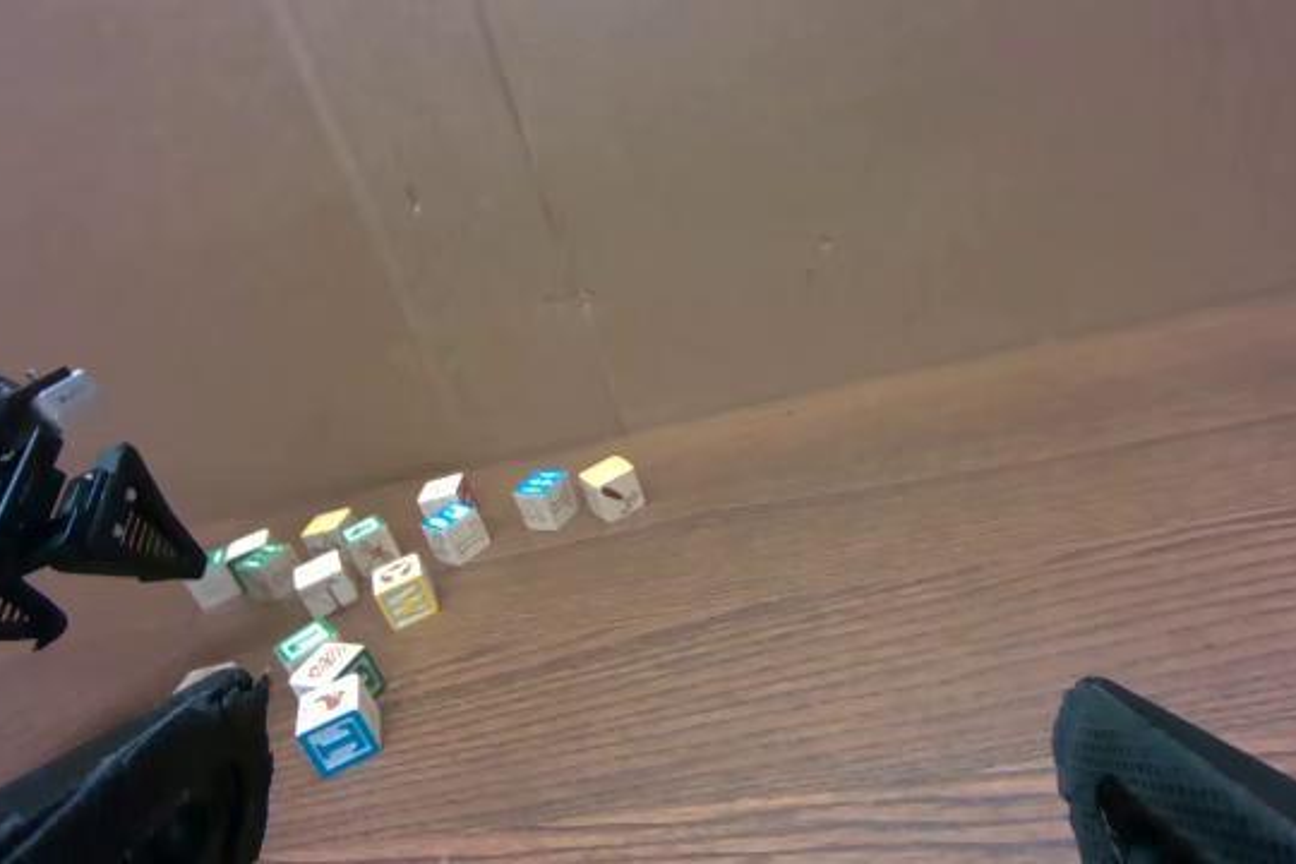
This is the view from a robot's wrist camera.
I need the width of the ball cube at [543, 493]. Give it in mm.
39 mm wide.

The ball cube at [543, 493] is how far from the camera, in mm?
That's 527 mm.

